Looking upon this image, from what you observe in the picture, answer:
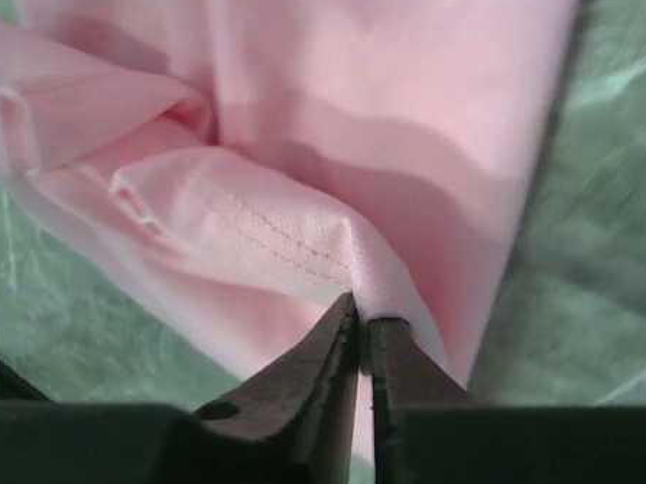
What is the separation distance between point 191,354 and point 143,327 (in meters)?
0.037

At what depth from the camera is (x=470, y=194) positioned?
0.493ft

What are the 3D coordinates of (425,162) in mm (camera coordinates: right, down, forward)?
(28, -22, 155)

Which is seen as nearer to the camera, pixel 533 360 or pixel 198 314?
pixel 533 360

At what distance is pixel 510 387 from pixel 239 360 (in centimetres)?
9.8

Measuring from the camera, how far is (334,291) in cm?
15.0

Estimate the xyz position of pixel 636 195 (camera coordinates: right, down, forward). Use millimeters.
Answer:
(75, -11, 129)

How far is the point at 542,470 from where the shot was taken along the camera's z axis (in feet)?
0.100

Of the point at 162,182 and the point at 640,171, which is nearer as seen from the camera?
the point at 640,171

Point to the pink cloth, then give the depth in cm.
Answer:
[346, 80], 16.0 cm

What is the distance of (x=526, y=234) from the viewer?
0.152m

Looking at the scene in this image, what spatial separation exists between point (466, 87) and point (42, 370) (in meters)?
0.435

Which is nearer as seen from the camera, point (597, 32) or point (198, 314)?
point (597, 32)

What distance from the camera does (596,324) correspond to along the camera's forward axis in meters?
0.151

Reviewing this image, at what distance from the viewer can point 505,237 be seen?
15.1 centimetres

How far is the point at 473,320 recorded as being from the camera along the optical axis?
0.548 ft

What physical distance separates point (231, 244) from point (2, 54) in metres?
0.106

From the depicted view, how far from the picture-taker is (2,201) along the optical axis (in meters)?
0.359
